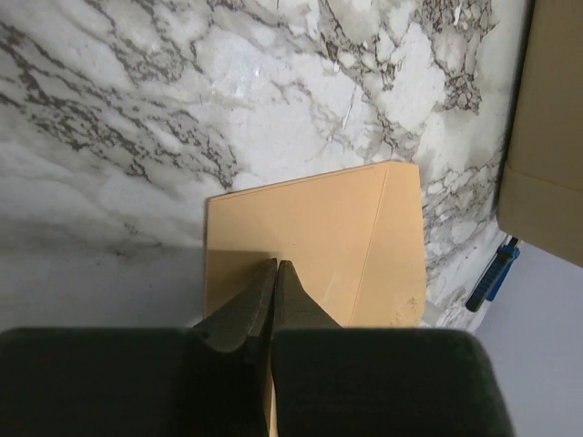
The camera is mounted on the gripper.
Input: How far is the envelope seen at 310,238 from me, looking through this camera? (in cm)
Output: 16.3
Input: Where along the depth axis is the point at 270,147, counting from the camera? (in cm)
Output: 12.6
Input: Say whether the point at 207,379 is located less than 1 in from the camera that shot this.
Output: no
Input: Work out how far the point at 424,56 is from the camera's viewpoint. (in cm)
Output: 17.1
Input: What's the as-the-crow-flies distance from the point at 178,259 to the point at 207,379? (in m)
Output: 0.078
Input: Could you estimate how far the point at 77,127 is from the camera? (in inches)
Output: 3.2
